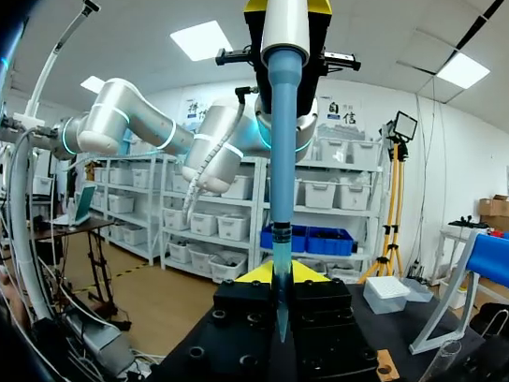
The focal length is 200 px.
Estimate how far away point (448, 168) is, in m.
2.087
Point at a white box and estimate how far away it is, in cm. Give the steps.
Position in the image: (233, 226)
Edges: (233, 214), (233, 240)
Size in pixels = 240 - 214 = 26 px
Real size ≈ 25.7 cm
Distance = focal length × real size / size in pixels = 200 × 25.7 / 26 = 197.7 cm
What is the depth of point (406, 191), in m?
2.161
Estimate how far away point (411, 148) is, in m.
2.168
